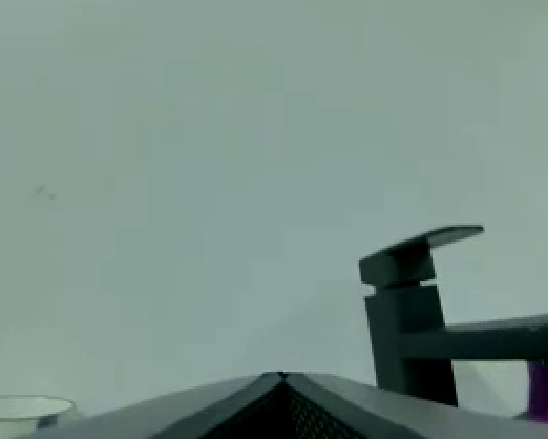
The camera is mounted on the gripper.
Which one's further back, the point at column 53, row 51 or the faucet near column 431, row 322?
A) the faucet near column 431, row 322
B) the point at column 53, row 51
B
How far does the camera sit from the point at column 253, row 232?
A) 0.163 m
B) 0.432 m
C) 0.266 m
C
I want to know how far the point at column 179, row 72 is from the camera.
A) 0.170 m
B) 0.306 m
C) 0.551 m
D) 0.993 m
B
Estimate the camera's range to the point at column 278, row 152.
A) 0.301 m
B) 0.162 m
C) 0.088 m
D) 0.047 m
A
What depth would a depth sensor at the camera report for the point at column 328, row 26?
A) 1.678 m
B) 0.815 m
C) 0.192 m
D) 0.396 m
D
